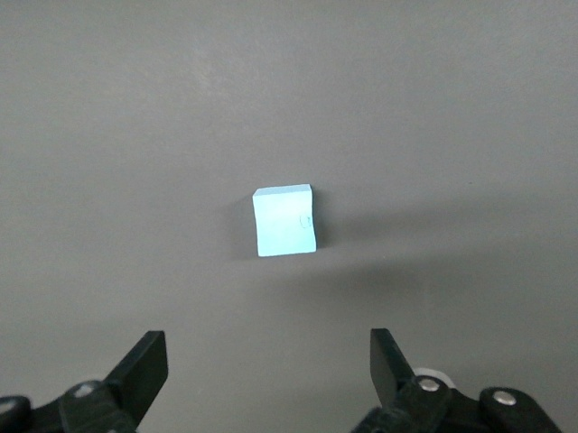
sideways offset of the blue block at (284, 207) from fingertips	0.1 in right
Image vertical correction to aim the fingers at the blue block at (284, 207)	up
axial distance tip to the blue block at (284, 207)	7.0 in
